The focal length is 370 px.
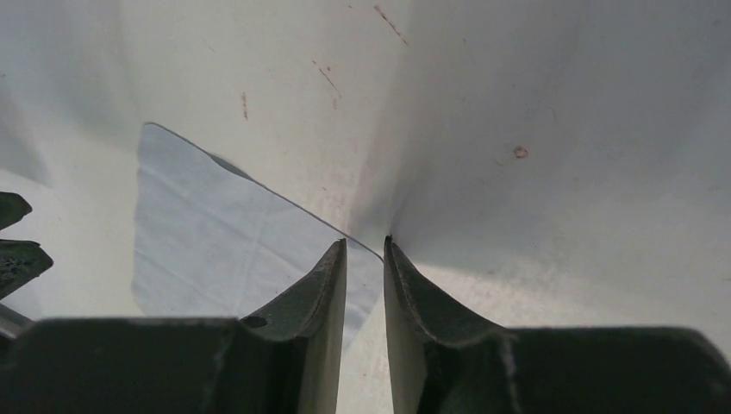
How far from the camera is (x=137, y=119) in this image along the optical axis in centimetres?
17.3

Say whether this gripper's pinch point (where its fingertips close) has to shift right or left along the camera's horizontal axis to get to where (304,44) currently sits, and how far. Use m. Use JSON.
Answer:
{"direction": "left", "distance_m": 0.021}

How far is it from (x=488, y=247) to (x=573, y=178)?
37 millimetres

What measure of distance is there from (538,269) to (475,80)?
0.070 metres

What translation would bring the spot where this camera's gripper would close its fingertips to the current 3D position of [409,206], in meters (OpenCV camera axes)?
(0.017, -0.017, -0.009)

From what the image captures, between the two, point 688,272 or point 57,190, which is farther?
point 57,190

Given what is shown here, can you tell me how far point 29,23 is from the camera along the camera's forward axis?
6.76 inches

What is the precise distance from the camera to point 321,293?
0.301 feet

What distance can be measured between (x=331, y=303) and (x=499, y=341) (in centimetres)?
6.3

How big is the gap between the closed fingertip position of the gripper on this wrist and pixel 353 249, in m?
0.010

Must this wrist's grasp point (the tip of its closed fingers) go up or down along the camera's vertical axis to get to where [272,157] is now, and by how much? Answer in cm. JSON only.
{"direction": "up", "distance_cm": 3.7}

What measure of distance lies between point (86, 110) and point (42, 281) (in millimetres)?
177

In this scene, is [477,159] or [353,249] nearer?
[477,159]

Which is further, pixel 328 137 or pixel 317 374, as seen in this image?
pixel 328 137

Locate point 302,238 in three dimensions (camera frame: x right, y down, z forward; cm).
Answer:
(-3.0, 1.4, 16.6)

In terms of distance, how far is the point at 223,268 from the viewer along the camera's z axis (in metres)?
0.195

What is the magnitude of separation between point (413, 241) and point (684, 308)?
92 millimetres

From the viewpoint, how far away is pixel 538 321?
14.1cm

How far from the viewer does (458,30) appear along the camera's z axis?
0.363 ft

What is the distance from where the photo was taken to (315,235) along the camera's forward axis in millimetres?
163

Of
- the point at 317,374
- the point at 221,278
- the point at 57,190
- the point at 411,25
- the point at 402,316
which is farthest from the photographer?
the point at 57,190

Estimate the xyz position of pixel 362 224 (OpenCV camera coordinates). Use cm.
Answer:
(-0.3, 0.7, 15.2)

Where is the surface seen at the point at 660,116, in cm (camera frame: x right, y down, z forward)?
(8.0, -2.5, 10.1)

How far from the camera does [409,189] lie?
5.42 inches

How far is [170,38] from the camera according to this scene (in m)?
0.148

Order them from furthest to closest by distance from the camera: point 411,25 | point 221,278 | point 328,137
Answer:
1. point 221,278
2. point 328,137
3. point 411,25

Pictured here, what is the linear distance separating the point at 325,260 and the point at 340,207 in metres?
0.038
